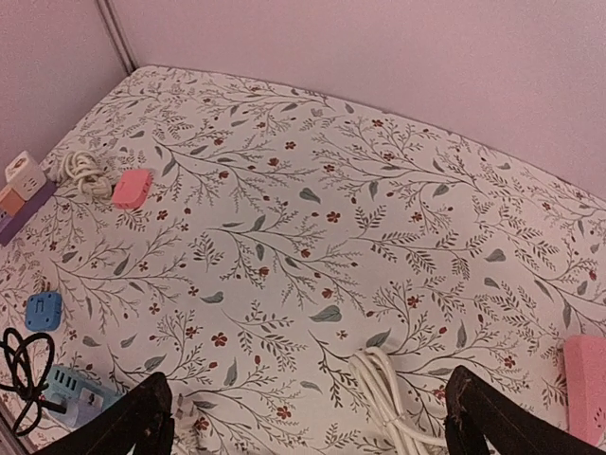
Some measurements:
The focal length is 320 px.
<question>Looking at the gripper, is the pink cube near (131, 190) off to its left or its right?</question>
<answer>Left</answer>
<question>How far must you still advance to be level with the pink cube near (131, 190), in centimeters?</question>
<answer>~35.2 centimeters</answer>
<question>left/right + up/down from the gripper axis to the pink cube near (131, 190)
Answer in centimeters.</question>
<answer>Left 25.6 centimeters / down 4.5 centimeters</answer>
